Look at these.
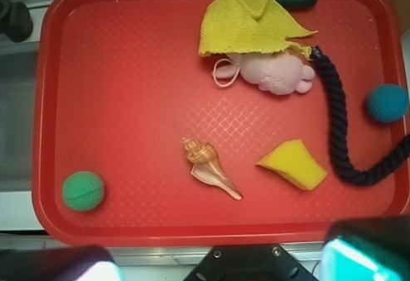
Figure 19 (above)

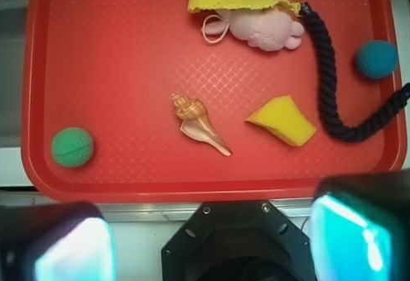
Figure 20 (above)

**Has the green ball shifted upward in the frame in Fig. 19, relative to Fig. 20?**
no

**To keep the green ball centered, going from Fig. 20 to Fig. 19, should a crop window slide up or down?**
down

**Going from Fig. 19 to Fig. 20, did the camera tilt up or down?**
down

